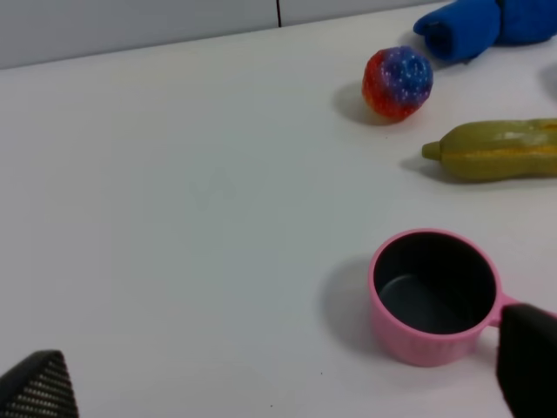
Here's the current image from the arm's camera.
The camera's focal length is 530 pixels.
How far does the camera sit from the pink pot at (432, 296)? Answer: Approx. 402 mm.
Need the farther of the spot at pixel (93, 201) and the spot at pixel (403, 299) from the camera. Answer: The spot at pixel (93, 201).
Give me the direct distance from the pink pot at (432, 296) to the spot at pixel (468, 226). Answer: Approx. 83 mm.
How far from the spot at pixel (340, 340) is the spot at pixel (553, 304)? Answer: Approx. 161 mm.
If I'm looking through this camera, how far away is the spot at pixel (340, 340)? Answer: Approx. 392 mm.
